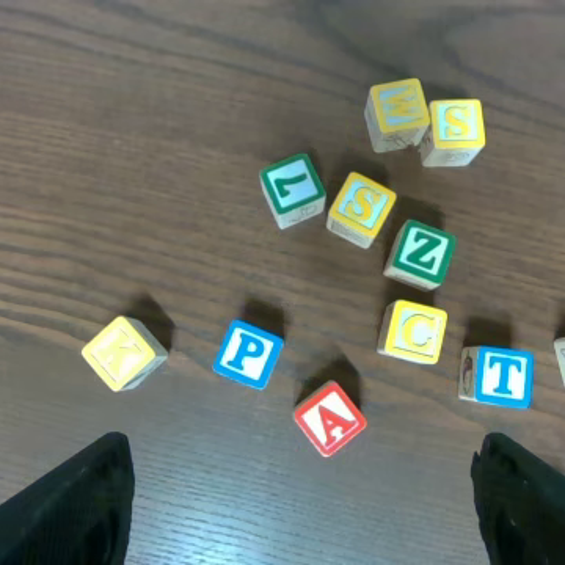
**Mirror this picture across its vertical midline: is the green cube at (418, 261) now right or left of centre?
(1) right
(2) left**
(2)

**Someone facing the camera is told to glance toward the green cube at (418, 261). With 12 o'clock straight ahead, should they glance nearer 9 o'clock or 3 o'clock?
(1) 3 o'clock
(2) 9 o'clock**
(2)

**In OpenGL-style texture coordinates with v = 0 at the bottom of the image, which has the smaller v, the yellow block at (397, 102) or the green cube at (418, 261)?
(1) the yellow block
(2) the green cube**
(2)

